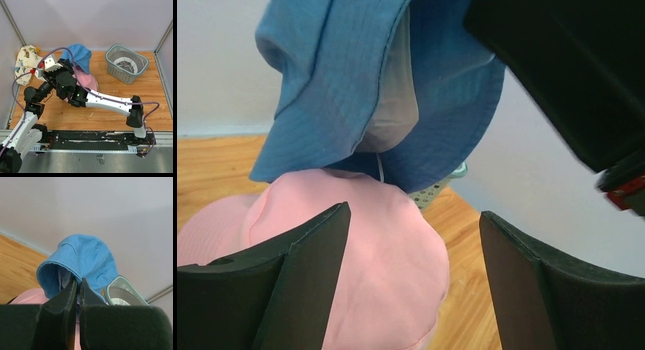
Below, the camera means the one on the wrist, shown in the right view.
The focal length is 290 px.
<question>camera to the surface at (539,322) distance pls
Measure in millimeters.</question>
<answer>Close to 76 millimetres.</answer>
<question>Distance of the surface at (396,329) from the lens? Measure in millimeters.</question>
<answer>183 millimetres or so.</answer>
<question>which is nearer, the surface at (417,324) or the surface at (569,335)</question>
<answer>Should be the surface at (569,335).</answer>
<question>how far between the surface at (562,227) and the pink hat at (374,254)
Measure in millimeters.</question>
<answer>Estimated: 744 millimetres.</answer>
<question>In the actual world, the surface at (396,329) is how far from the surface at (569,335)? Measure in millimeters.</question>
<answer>Best guess: 141 millimetres.</answer>
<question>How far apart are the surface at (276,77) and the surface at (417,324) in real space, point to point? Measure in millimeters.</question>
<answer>Around 602 millimetres, point to point.</answer>
